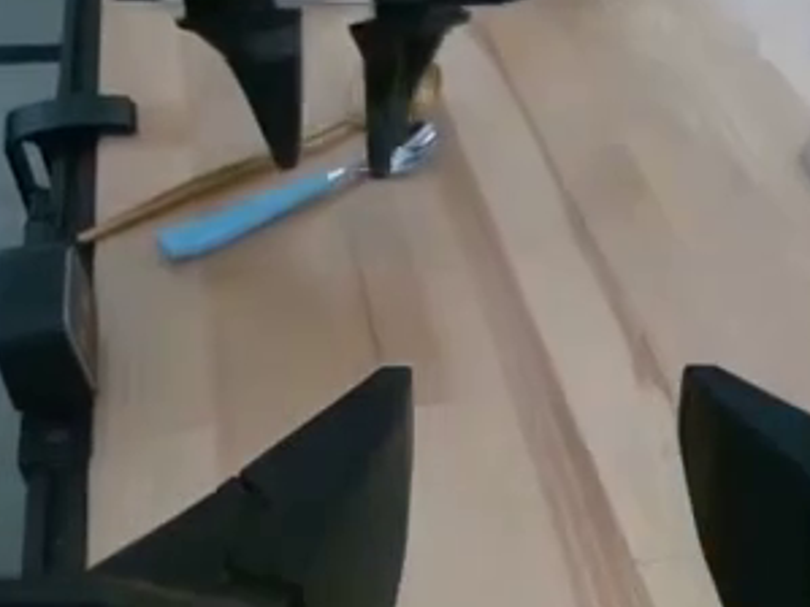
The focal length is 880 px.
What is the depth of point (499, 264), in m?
0.41
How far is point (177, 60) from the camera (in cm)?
48.9
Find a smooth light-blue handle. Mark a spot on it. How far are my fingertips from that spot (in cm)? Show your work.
Where the fingertips would meet: pixel (545, 394), depth ≈ 10.9 cm
Smooth light-blue handle: pixel (193, 239), depth ≈ 38.8 cm
Ahead = object depth - fingertip depth = 38.8 - 10.9 = 27.9 cm
Right of the fingertips ≈ -12.9 cm
Down from the fingertips ≈ -2.1 cm
Distance = sqrt(ahead^2 + right^2 + down^2) = sqrt(27.9^2 + (-12.9)^2 + (-2.1)^2) = 30.8 cm
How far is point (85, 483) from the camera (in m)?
0.31
